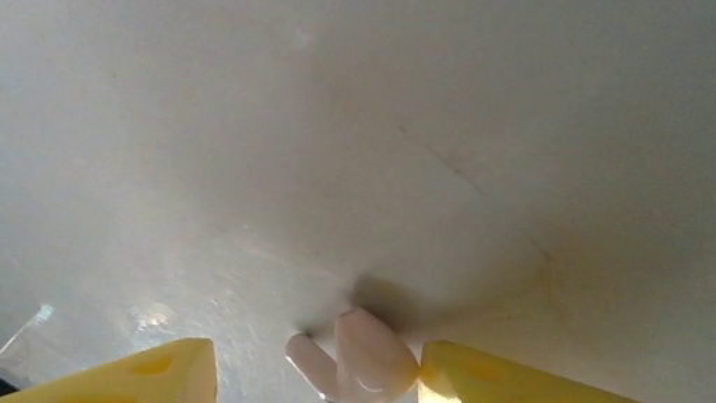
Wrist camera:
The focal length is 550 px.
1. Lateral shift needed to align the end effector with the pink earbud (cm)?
right: 0.9 cm
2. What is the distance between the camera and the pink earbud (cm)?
~9.1 cm
